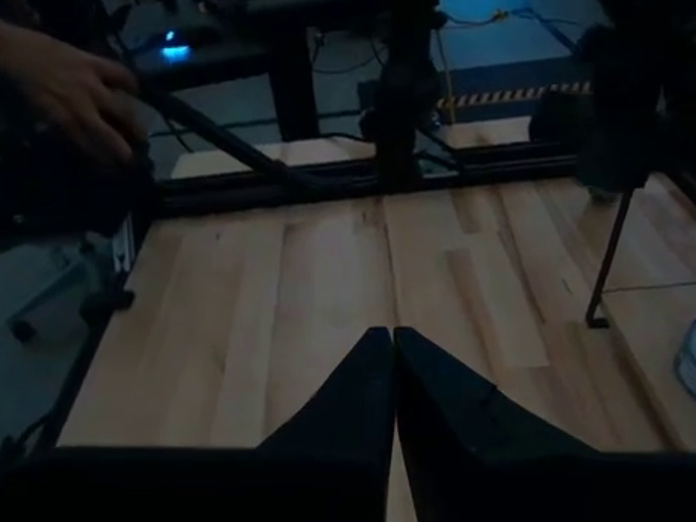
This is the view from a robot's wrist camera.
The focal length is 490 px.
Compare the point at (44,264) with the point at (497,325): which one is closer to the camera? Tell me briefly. Looks like the point at (497,325).
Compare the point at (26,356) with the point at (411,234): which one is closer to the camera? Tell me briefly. Looks like the point at (411,234).
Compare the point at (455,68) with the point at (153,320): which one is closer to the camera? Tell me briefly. Looks like the point at (153,320).
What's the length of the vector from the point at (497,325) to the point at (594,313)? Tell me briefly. That's roughly 9.4 centimetres.
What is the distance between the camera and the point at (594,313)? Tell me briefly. That's 48.6 centimetres.
